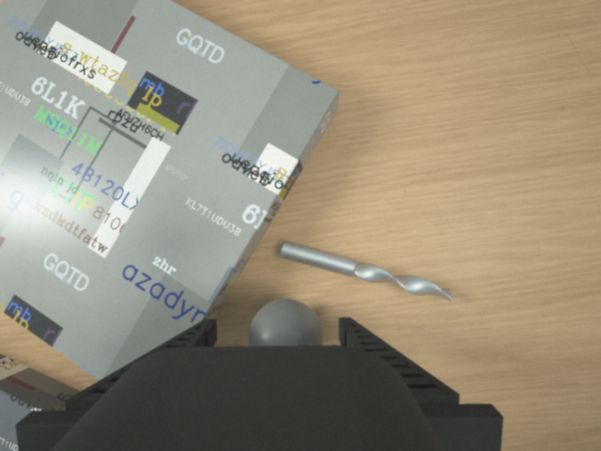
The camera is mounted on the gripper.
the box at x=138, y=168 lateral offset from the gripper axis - 7.8 cm left.
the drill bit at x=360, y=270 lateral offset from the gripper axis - 4.5 cm right.
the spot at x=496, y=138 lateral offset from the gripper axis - 12.6 cm right.
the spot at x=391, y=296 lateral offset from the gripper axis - 6.5 cm right.
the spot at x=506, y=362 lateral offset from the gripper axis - 12.8 cm right.
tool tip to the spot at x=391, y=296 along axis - 2.6 cm.
